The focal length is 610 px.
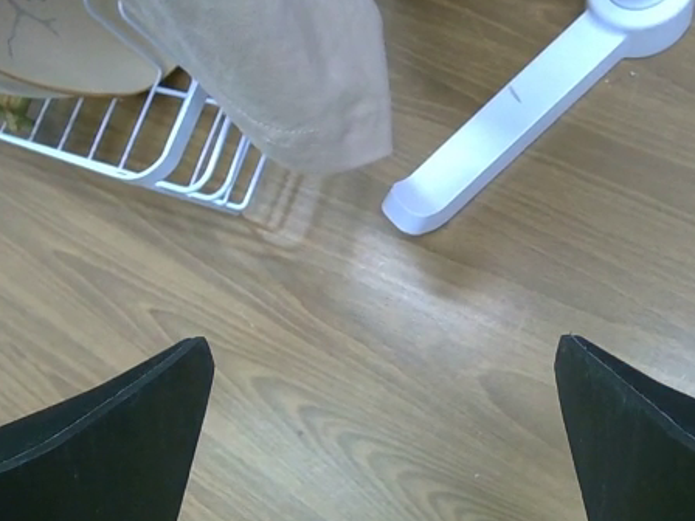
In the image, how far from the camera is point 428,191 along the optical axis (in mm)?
339

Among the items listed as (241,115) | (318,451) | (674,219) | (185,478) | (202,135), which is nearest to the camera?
(185,478)

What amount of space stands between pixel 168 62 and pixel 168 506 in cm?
36.4

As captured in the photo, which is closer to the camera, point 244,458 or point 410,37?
point 244,458

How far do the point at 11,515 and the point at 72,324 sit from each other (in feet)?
1.259

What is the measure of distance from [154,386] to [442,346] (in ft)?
0.772

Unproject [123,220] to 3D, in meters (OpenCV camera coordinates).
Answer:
(-0.155, -0.027, 0.439)

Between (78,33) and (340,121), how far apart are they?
0.245 meters

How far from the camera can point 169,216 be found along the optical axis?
425 millimetres

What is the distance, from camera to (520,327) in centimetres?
32.3

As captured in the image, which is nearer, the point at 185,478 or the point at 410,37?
the point at 185,478

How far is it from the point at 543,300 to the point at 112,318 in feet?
0.925

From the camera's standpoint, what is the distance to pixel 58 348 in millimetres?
433

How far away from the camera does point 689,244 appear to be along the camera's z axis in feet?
0.989

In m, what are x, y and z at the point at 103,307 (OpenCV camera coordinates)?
(-0.164, 0.032, 0.427)

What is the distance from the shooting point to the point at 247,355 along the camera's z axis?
1.243 feet

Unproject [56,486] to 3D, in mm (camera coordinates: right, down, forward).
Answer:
(-40, 31, 88)

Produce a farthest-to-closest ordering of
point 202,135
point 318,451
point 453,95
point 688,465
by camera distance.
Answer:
point 202,135 → point 453,95 → point 318,451 → point 688,465

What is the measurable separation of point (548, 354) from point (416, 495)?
0.104 m

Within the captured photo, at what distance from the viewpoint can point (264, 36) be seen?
187 millimetres

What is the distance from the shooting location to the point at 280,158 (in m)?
0.229

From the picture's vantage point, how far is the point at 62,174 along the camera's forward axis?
470mm

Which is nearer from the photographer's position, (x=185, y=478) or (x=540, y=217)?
(x=185, y=478)
